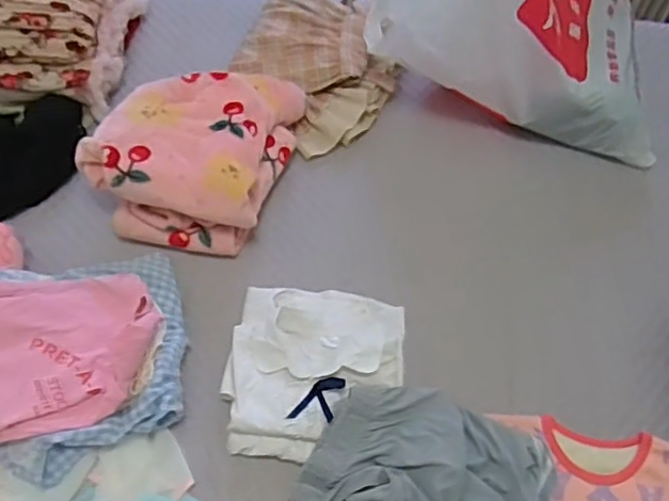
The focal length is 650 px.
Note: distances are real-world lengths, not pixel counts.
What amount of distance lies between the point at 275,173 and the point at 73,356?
1.392 ft

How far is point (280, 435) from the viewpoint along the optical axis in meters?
0.839

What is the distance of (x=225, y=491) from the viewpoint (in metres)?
0.844

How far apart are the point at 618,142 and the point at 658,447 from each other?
0.537 meters

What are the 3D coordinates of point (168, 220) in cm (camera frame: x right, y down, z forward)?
(-25.1, -4.0, 100.4)

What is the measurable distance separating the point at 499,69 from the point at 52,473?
2.930 ft

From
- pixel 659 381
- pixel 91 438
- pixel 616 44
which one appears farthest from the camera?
pixel 616 44

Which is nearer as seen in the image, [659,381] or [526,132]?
[659,381]

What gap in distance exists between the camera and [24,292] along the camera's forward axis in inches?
34.18

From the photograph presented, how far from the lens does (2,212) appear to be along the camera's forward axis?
40.99 inches

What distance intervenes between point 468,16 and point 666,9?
125.2 centimetres

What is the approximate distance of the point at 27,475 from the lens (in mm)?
799

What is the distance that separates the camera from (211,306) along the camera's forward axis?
1.003 metres

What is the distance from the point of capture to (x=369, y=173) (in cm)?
119.3

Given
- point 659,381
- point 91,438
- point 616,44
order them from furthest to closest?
point 616,44 → point 659,381 → point 91,438

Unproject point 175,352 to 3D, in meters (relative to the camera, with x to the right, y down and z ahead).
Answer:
(-0.220, 0.145, 0.896)

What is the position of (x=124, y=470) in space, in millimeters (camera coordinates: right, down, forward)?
(-282, 298, 849)

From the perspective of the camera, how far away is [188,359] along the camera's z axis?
36.59 inches

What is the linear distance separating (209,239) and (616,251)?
695mm

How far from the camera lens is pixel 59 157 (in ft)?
3.605

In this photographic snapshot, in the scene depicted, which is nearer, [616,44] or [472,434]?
[472,434]

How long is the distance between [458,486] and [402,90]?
0.740 metres

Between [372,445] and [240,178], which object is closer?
[372,445]
